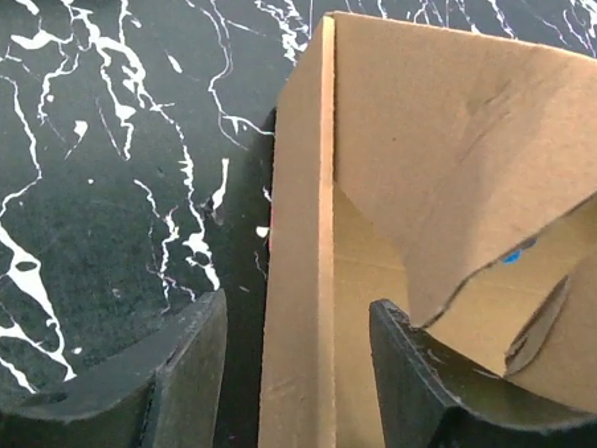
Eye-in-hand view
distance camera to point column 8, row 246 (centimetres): 19.5
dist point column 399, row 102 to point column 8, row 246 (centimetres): 15.2
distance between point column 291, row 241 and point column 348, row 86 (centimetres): 6.4
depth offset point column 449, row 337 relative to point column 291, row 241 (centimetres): 4.9
